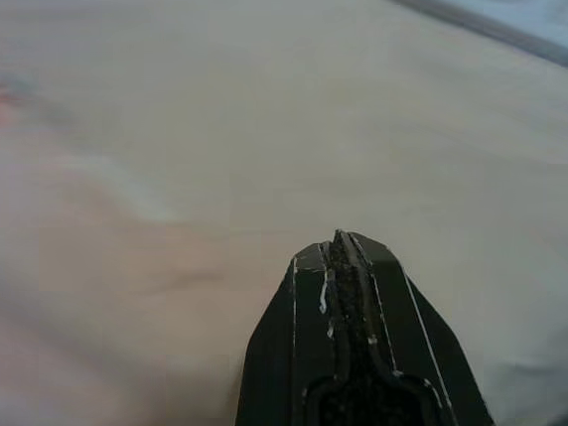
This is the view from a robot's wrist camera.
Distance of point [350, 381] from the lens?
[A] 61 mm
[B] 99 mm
A
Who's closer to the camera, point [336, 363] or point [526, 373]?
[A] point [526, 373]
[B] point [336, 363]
B
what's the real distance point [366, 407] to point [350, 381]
4 mm
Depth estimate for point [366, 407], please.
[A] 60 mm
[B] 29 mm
A
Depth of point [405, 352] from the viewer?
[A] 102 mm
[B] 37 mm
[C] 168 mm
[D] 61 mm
D
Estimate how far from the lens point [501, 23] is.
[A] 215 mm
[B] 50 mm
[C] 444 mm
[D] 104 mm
A
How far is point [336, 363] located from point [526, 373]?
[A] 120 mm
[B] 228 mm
A
